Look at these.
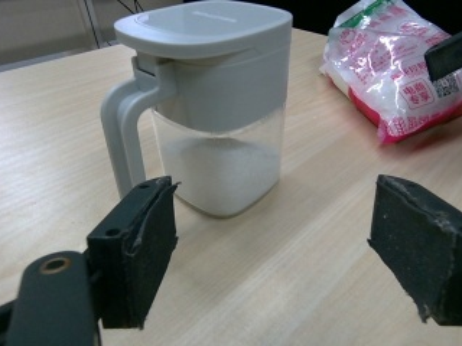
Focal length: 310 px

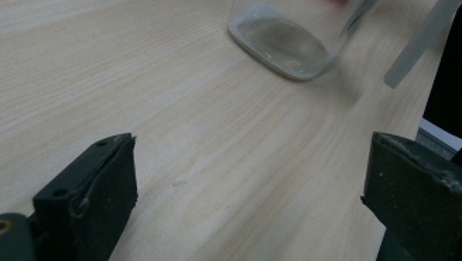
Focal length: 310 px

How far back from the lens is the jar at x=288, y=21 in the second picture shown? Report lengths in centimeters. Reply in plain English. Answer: 17.1 centimeters from the camera.
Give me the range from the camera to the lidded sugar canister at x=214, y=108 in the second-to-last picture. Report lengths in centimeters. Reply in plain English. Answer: It's about 15.5 centimeters away.
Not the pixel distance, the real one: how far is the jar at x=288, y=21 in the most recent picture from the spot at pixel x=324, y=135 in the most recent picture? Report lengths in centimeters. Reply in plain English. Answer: Close to 6.7 centimeters.
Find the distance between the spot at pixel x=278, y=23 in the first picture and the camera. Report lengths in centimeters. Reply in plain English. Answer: 15.3 centimeters or so.
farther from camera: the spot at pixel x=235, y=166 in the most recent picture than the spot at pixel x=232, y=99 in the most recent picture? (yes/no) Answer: no
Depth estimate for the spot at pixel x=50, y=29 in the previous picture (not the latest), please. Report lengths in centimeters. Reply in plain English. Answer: Somewhere near 147.3 centimeters.
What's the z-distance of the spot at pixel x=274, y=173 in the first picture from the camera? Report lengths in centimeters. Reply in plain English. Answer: I'd say 21.8 centimeters.
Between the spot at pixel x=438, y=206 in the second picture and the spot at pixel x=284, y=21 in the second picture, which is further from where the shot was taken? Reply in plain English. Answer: The farther one is the spot at pixel x=284, y=21 in the second picture.
